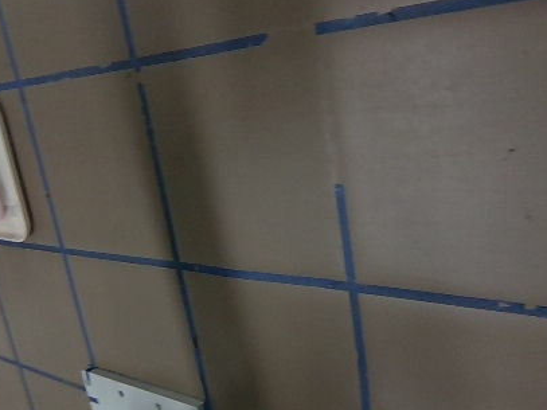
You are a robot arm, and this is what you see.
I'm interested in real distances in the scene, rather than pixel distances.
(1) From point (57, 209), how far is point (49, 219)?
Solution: About 33 mm.
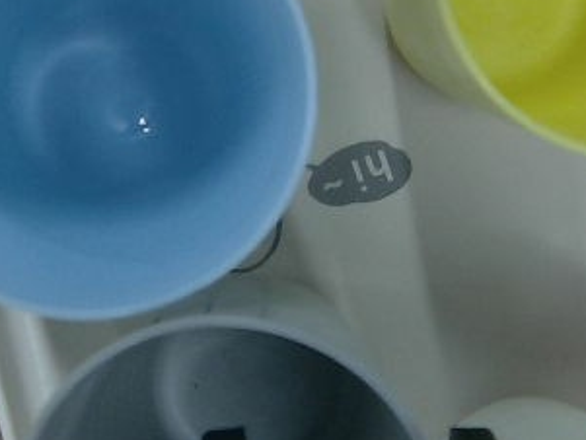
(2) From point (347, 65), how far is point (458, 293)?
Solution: About 69 mm.
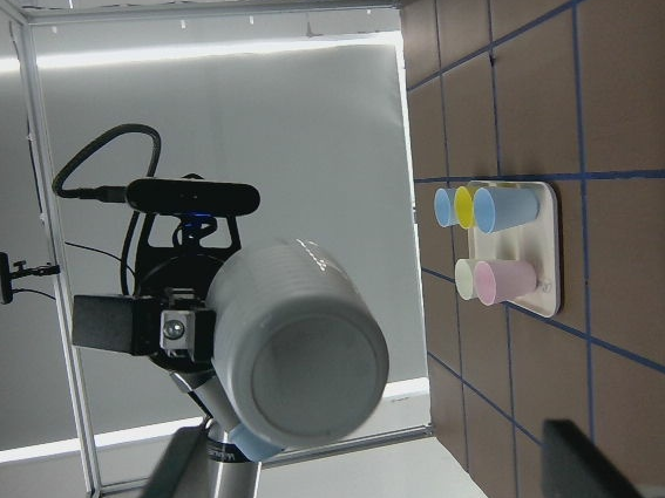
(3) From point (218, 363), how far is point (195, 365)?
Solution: About 48 mm.
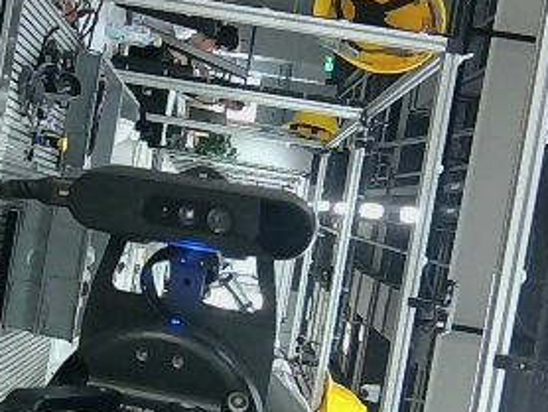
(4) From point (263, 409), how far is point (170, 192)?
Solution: About 89 mm.
